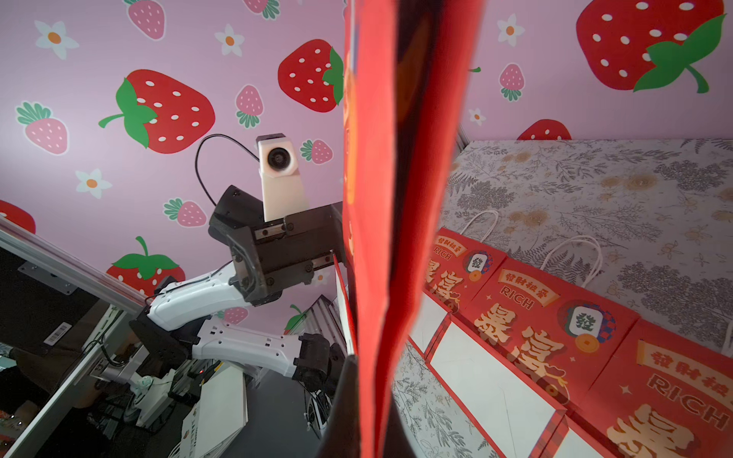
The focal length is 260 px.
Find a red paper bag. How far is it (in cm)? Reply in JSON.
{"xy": [558, 329], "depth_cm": 40.9}
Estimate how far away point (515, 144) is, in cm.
75.3
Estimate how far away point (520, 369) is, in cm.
41.0
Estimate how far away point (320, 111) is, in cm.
74.0
